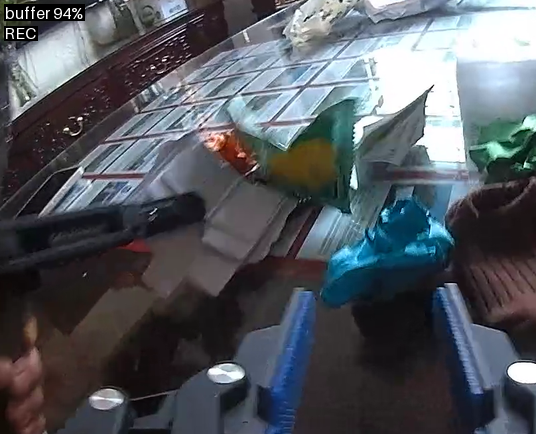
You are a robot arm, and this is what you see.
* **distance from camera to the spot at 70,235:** 157 mm
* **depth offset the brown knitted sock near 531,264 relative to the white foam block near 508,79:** -79 mm
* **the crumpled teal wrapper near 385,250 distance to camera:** 157 mm
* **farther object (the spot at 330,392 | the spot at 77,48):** the spot at 77,48
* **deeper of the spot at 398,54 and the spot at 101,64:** the spot at 101,64
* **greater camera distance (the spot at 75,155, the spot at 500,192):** the spot at 75,155
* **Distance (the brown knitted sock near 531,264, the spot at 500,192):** 40 mm
